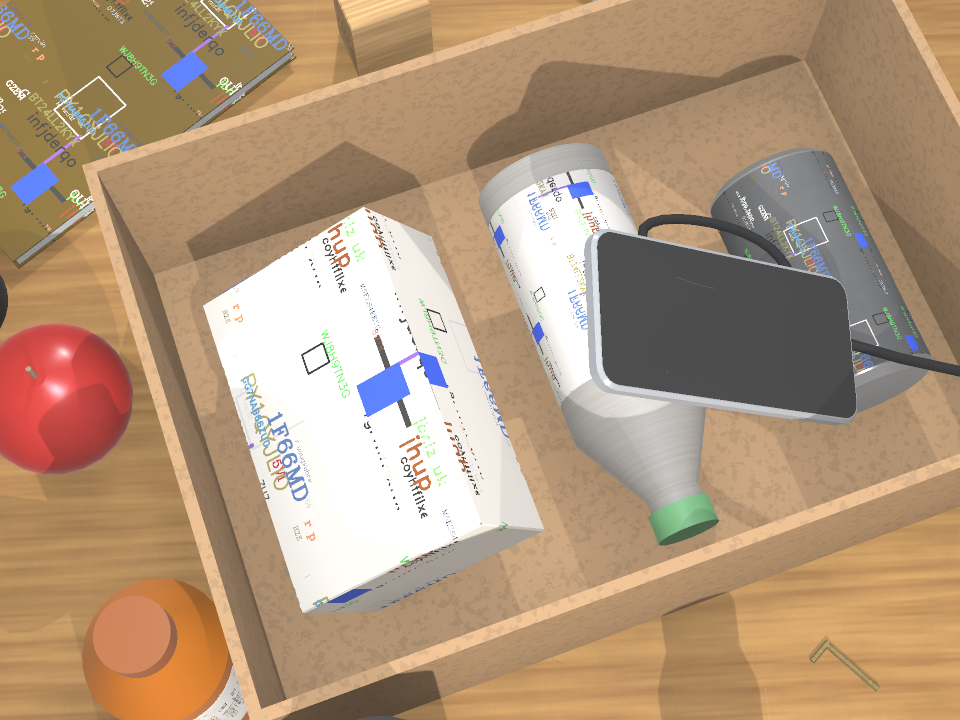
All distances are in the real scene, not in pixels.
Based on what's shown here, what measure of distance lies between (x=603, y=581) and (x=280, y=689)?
16.1 centimetres

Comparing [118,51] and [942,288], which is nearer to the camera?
[942,288]

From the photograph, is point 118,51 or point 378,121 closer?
point 378,121

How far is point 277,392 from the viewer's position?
67.6 cm

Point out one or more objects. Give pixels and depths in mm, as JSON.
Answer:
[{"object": "bottle", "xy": [161, 656], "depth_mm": 567}]

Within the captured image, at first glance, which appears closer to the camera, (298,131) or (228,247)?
(298,131)

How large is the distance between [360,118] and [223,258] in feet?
0.404

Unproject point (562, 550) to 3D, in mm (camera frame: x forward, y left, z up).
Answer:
(717, -40, -92)

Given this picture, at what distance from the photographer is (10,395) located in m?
0.680

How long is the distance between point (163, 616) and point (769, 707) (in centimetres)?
29.3

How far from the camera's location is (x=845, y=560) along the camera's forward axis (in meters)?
0.717

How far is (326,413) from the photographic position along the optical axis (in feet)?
2.171

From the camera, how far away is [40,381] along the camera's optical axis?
0.680 metres

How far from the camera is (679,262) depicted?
62.8 cm

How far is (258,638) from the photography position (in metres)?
0.661

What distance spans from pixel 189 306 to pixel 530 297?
182 millimetres

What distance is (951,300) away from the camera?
2.393 feet

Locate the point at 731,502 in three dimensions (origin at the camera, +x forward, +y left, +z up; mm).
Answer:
(724, -123, -70)
